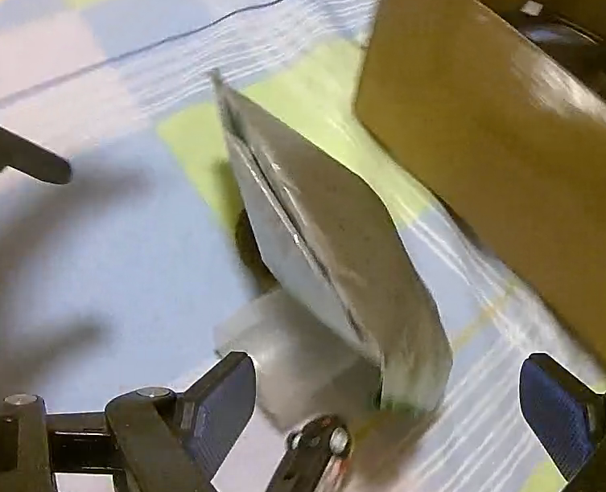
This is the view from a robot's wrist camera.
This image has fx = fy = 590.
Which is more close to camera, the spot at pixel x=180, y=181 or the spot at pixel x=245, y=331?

the spot at pixel x=245, y=331

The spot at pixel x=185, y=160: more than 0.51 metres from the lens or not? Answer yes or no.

no

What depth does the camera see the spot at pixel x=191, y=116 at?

~0.350 metres

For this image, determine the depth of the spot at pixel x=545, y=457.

~0.255 metres

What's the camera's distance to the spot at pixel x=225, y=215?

~0.312 metres

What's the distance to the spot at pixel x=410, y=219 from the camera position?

~0.329 metres

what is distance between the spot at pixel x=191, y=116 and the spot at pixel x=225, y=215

~0.077 metres

